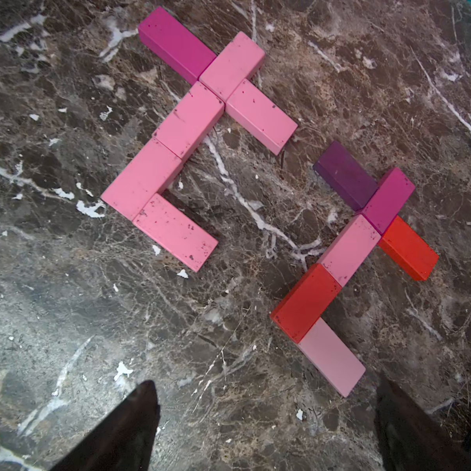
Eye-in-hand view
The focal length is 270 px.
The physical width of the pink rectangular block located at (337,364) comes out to 30 mm.
